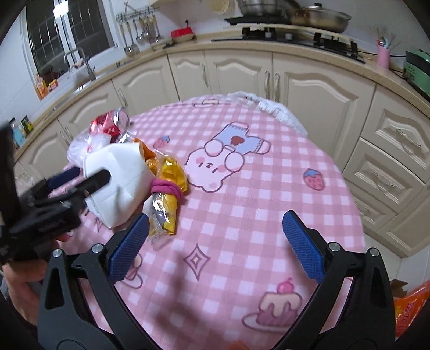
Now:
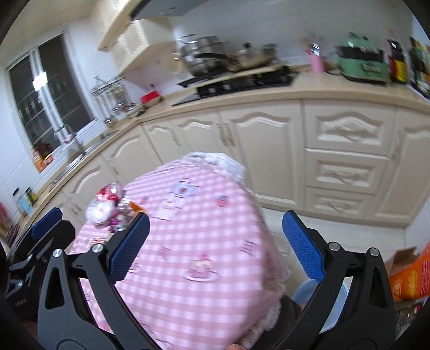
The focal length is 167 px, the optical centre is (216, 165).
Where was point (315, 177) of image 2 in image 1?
[355, 172]
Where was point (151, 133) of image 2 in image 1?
[177, 67]
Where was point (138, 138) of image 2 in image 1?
[160, 70]
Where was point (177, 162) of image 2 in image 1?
[220, 97]
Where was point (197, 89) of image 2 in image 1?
[246, 31]
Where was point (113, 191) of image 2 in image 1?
[114, 121]
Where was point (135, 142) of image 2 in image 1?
[155, 74]
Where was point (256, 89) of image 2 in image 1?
[326, 51]
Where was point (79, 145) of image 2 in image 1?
[90, 71]
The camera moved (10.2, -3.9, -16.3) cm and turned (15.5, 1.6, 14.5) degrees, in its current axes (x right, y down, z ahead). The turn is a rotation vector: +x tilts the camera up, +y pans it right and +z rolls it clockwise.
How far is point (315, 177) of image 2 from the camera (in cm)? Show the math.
Match in image 1: (355, 172)
Lens distortion: too large to triangulate
Estimated depth ~ 70.4 cm
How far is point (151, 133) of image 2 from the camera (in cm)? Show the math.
Match in image 1: (177, 67)
Lens distortion: too large to triangulate
Estimated depth ~ 127.5 cm
